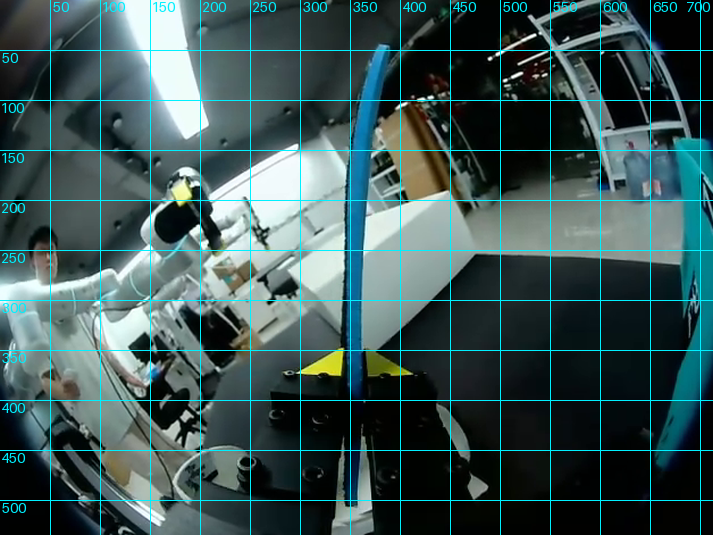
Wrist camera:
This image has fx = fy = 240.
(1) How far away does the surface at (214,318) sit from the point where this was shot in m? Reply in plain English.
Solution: The depth of the surface at (214,318) is 3.77 m.
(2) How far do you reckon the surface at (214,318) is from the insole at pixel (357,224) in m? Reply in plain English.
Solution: The vector from the surface at (214,318) to the insole at pixel (357,224) has a length of 4.60 m.
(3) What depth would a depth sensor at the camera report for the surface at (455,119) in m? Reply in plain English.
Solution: From the lens, the surface at (455,119) is about 2.62 m away.
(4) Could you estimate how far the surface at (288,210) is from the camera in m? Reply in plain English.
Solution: From where the picture was taken, the surface at (288,210) is about 4.55 m away.
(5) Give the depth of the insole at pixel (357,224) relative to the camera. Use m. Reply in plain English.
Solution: Looking through the camera, the insole at pixel (357,224) is about 0.09 m away.
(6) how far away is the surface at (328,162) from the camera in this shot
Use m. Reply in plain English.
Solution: The distance from the camera to the surface at (328,162) is 4.75 m.
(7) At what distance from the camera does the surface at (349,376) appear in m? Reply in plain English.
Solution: The photo places the surface at (349,376) at a depth of 0.09 m.
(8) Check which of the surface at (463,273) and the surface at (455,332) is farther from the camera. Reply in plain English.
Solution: Seen from the camera, of the surface at (463,273) and the surface at (455,332) the further one is the surface at (463,273).
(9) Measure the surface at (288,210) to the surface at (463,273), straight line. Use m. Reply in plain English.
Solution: The estimated distance from the surface at (463,273) to the surface at (288,210) is 4.55 m.
